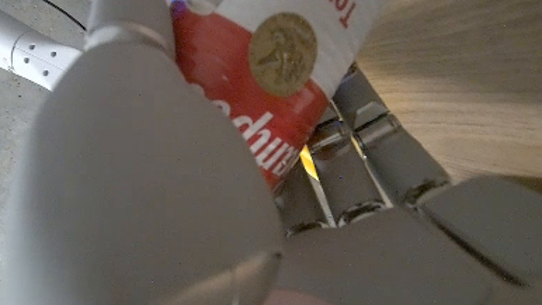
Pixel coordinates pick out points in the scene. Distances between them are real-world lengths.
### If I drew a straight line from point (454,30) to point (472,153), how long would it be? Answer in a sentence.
A straight line from point (454,30) to point (472,153) would be 8 centimetres long.

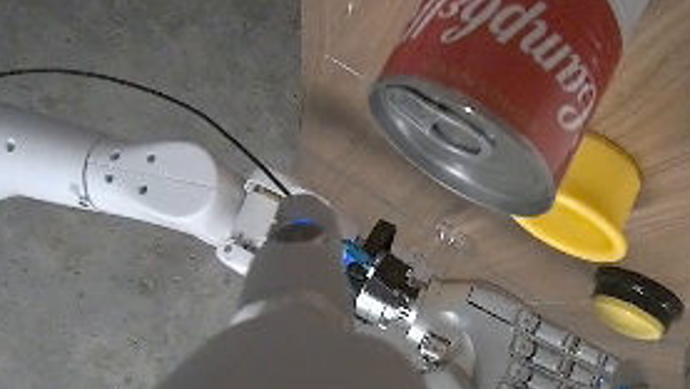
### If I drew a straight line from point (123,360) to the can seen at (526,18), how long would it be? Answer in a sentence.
A straight line from point (123,360) to the can seen at (526,18) would be 95 centimetres long.

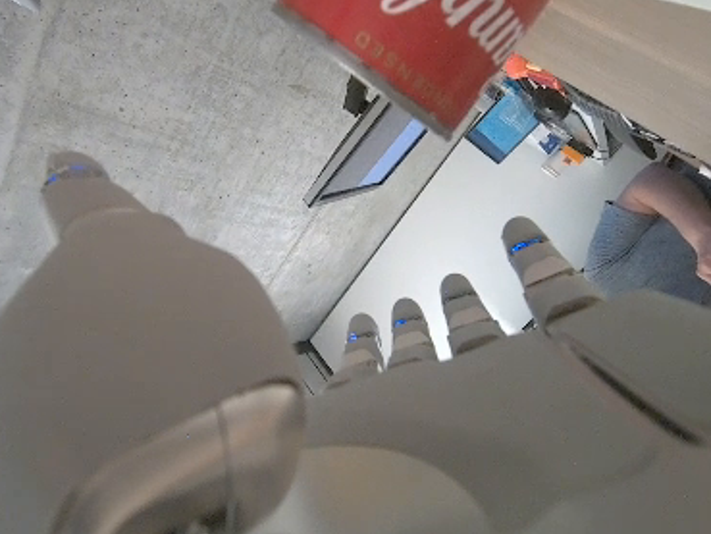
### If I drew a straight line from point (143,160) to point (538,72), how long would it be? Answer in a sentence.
A straight line from point (143,160) to point (538,72) would be 102 centimetres long.

